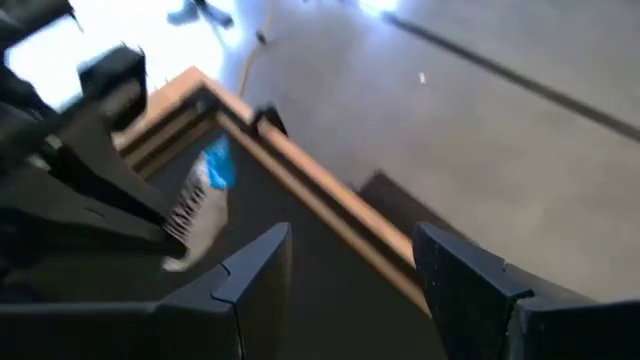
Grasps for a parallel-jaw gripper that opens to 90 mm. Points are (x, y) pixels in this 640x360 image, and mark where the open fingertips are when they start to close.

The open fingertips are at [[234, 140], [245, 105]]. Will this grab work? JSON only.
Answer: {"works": false, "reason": "misses"}

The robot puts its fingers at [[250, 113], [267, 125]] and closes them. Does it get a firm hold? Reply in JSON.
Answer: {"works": true}

